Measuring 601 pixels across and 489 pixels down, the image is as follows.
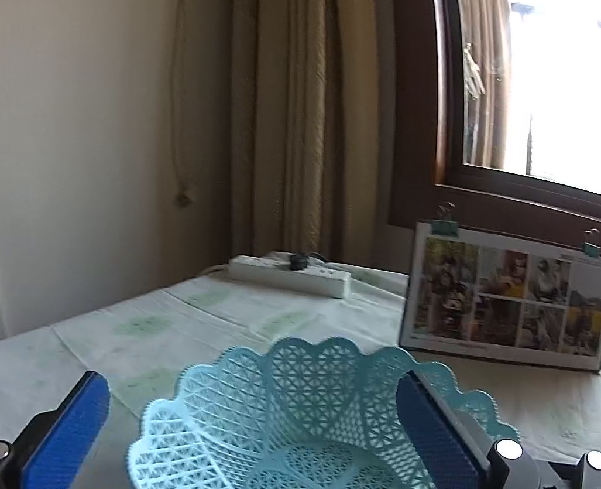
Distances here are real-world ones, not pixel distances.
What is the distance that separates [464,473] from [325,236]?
79.1 centimetres

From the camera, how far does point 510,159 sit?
41.78 inches

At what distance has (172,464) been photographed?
16.1cm

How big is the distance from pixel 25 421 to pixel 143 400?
10.4 centimetres

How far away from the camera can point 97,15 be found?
1.823ft

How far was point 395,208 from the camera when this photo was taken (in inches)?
35.04

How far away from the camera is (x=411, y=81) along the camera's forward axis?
800 mm

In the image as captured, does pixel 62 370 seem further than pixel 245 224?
No

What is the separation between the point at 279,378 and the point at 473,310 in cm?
24.4

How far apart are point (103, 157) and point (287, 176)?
1.385 feet

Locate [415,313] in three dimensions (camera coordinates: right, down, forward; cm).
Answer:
(13.0, 7.4, 38.4)

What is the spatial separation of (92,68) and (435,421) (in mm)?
791

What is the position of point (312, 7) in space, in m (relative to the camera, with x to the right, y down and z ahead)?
(0.047, -0.556, 0.715)

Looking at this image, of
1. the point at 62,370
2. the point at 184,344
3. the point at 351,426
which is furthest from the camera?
the point at 184,344

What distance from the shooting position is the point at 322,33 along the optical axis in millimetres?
725

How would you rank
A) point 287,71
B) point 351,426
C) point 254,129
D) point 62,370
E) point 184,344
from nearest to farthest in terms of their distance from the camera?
point 351,426 → point 62,370 → point 184,344 → point 287,71 → point 254,129

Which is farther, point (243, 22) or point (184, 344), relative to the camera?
point (243, 22)

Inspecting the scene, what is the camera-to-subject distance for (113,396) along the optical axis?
0.248 metres

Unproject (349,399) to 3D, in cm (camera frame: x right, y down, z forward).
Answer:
(3.9, 11.6, 25.3)

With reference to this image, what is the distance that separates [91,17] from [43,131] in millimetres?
271

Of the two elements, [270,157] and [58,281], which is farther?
[270,157]

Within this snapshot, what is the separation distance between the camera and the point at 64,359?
0.283 metres

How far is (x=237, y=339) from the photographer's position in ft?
1.217
